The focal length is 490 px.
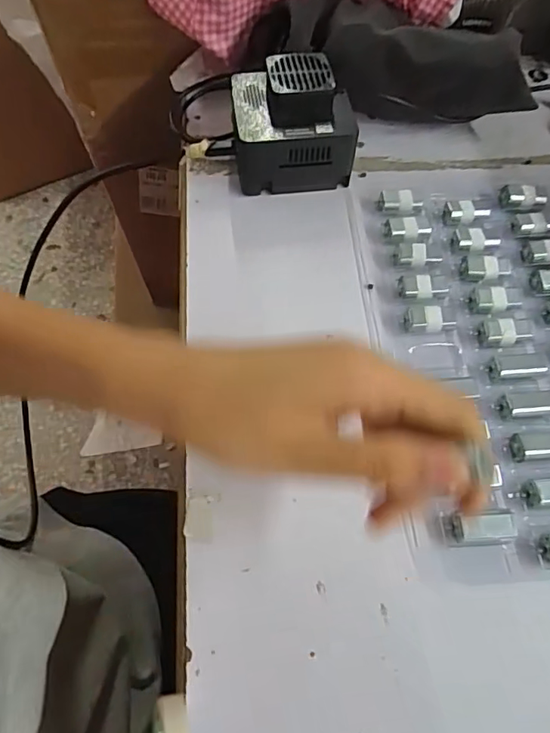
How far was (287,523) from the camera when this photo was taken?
9.68 inches

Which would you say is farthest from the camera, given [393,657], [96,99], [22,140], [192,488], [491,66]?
[22,140]

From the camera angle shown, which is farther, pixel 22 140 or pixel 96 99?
pixel 22 140

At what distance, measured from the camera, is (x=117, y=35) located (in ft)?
1.295

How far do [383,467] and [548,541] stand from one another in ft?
0.432

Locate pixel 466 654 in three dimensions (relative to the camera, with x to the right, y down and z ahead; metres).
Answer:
(0.086, 0.129, 0.221)

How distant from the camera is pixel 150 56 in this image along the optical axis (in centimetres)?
41.0

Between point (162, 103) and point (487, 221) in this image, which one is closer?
point (487, 221)

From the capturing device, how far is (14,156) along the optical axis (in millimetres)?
1256

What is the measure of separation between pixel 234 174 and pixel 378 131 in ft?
0.395

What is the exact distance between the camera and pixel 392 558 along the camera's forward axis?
9.40 inches

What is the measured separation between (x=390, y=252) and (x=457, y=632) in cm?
21.7

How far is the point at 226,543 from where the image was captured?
0.794 feet

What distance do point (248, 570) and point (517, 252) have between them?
25.5 centimetres

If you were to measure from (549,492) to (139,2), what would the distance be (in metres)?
0.433

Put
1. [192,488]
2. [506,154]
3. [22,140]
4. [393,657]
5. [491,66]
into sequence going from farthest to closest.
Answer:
[22,140] > [506,154] > [491,66] > [192,488] > [393,657]

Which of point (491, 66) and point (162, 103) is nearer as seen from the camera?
point (491, 66)

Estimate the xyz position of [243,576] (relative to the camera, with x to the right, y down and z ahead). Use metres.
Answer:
(-0.015, 0.100, 0.236)

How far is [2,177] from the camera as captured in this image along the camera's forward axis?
4.251 feet

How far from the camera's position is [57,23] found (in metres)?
0.388

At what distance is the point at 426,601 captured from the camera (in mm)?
230

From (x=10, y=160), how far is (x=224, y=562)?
4.487 feet

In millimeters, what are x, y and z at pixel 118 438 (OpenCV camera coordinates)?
(-332, 153, 1043)
